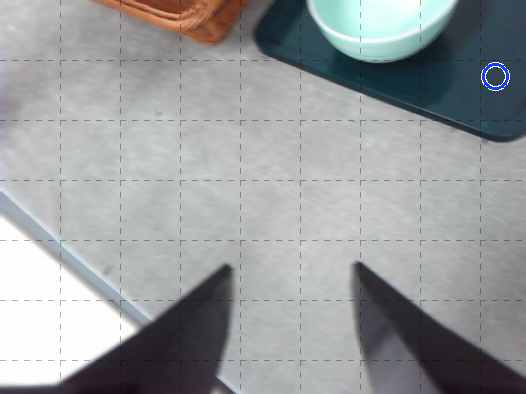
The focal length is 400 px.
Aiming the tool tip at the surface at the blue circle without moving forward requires 164 mm to the right and 34 mm up.
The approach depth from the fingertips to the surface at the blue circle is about 224 mm.
